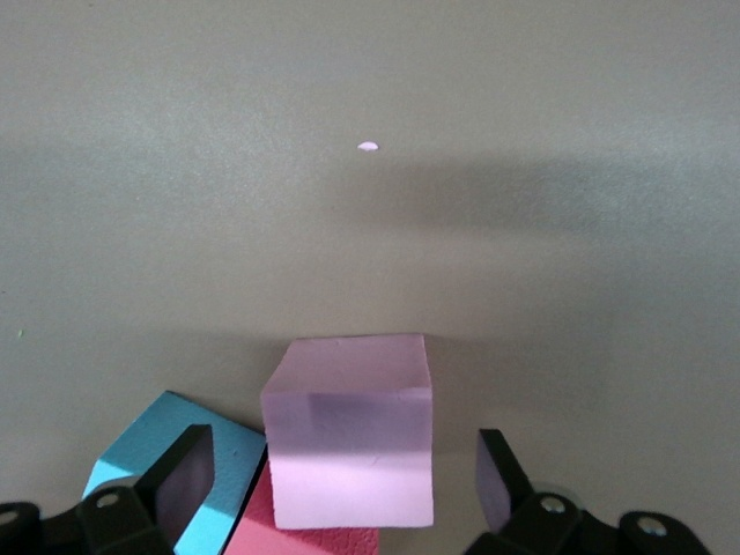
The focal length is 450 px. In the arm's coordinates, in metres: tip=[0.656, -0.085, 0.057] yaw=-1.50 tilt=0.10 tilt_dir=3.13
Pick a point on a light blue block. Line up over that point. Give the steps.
Light blue block: pixel (153, 433)
Where the gripper would land: (346, 446)
Offset right in the picture ≈ -0.088 m
Offset up in the picture ≈ -0.010 m (as if seen from straight overhead; perspective puts the point's pixel above the landing spot)
Picture right, in the arm's axes = (cos(yaw), sin(yaw)) = (cos(-1.50), sin(-1.50)) = (0.071, -0.997)
Picture up, in the arm's axes = (-sin(yaw), cos(yaw)) = (0.997, 0.071)
Move = offset right · picture right + offset up · picture up = -0.088 · (0.071, -0.997) + (-0.010) · (0.997, 0.071) = (-0.016, 0.087) m
Target = tip + move = (0.656, -0.085) + (-0.016, 0.087) = (0.640, 0.002) m
Length of the move = √((-0.016)² + 0.087²) = 0.088 m
Lined up already (within 0.02 m)? 0.088 ≥ 0.02, so no
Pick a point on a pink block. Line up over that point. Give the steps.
Pink block: pixel (345, 399)
Where the gripper would land: (346, 446)
Offset right in the picture ≈ 0.000 m
Offset up in the picture ≈ 0.019 m
Picture right, in the arm's axes = (cos(yaw), sin(yaw)) = (cos(-1.50), sin(-1.50)) = (0.071, -0.997)
Picture up, in the arm's axes = (-sin(yaw), cos(yaw)) = (0.997, 0.071)
Move = offset right · picture right + offset up · picture up = 0.000 · (0.071, -0.997) + 0.019 · (0.997, 0.071) = (0.019, 0.001) m
Target = tip + move = (0.656, -0.085) + (0.019, 0.001) = (0.675, -0.084) m
Length of the move = √(0.019² + 0.001²) = 0.019 m
Lined up already (within 0.02 m)? 0.019 < 0.02, so yes
